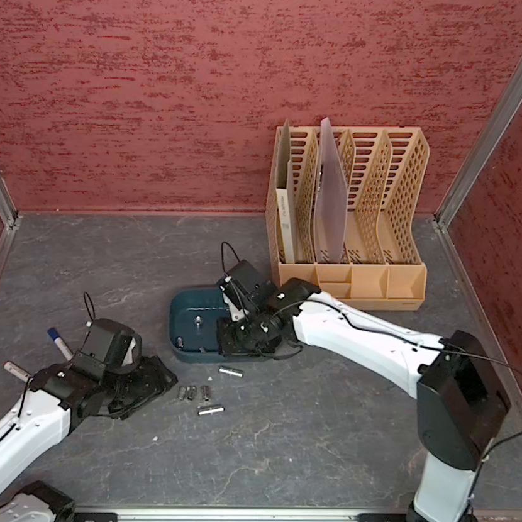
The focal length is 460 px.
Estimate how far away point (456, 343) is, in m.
0.500
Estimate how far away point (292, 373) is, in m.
0.947
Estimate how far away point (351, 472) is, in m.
0.825
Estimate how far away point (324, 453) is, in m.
0.847
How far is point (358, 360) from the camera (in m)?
0.562
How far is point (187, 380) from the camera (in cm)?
93.6
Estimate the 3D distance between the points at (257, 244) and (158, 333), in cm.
34.8
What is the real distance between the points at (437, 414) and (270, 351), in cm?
34.2
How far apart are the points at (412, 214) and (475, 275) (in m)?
0.250
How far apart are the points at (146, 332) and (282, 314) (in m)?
0.476
